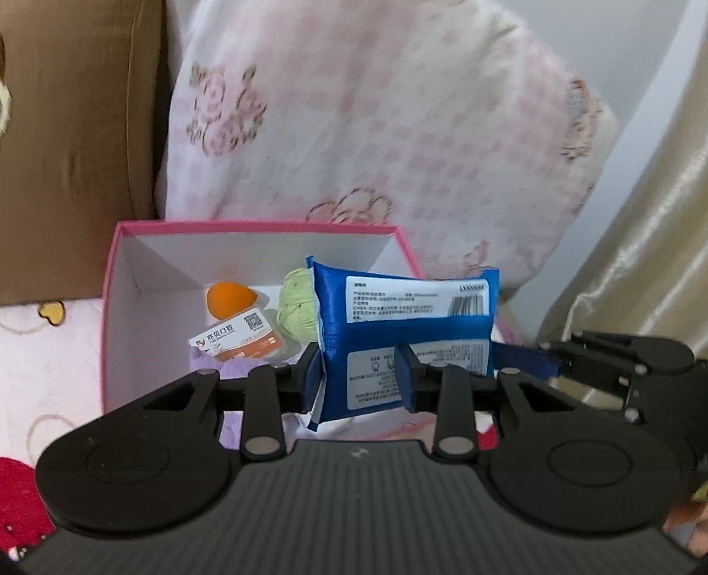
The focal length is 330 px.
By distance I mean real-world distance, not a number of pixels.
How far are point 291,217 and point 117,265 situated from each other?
171 mm

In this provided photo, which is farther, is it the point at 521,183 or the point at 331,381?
the point at 521,183

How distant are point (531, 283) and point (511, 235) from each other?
0.524 m

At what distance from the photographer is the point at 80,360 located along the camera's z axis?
23.4cm

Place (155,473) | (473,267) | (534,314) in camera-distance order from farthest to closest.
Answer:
(534,314) → (473,267) → (155,473)

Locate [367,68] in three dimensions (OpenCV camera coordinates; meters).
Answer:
(0.008, -0.169, 0.234)

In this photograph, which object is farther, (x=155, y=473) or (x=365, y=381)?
(x=365, y=381)

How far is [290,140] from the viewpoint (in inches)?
10.17

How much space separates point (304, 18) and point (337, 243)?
22.1 cm

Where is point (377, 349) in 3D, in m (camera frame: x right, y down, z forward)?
(0.009, 0.035, 0.155)

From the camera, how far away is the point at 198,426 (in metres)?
0.063

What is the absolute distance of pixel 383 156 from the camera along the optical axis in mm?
304

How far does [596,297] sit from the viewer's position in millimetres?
529

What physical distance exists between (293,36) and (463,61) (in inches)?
6.13

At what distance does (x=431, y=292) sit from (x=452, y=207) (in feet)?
0.791

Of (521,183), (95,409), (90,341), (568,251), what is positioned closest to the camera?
(95,409)

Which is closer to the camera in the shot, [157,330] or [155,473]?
[155,473]

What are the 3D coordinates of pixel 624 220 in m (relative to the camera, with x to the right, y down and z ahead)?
(0.518, -0.106, 0.485)

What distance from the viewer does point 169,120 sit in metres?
0.233

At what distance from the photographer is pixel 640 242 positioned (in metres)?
0.453

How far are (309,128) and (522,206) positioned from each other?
30.3cm

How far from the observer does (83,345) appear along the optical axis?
0.799 ft

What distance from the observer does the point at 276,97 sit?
226mm
